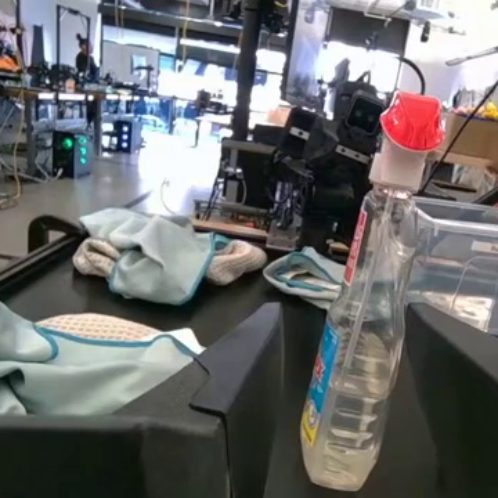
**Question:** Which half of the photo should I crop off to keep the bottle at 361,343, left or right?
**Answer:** left

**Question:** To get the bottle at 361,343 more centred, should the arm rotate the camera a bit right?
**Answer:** yes

